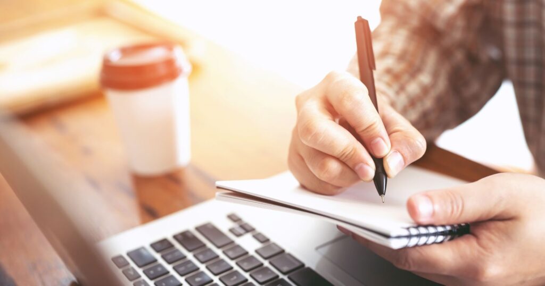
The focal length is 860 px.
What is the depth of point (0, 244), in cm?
60.7
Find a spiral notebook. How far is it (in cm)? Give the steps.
Pixel: (353, 205)
Endpoints: (216, 184), (469, 225)
Size in pixels = √((469 − 216)² + (225 − 184)²) = 256 px
Actual size ≈ 17.1 cm
Distance from the camera = focal length × actual size ÷ size in pixels = 860 × 17.1 ÷ 256 = 57.4 cm
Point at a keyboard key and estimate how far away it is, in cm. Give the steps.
Pixel: (214, 235)
Endpoints: (199, 226), (229, 243)
Size in pixels = √((229 − 199)² + (243 − 226)²) = 34 px
Actual size ≈ 2.7 cm
Distance from the camera = focal length × actual size ÷ size in pixels = 860 × 2.7 ÷ 34 = 68.3 cm
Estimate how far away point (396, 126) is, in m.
0.633
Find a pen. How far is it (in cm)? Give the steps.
Pixel: (369, 83)
Endpoints: (359, 16), (384, 202)
Size in pixels = √((384 − 359)² + (202 − 16)²) = 188 px
Actual size ≈ 14.0 cm
Distance from the camera = focal length × actual size ÷ size in pixels = 860 × 14.0 ÷ 188 = 64.0 cm
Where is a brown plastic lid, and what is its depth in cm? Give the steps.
Pixel: (142, 65)
Endpoints: (100, 73), (186, 59)
Size in pixels = √((186 − 100)² + (73 − 59)²) = 87 px
Actual size ≈ 7.9 cm
Distance from the camera = focal length × actual size ÷ size in pixels = 860 × 7.9 ÷ 87 = 78.1 cm
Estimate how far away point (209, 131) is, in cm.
89.8
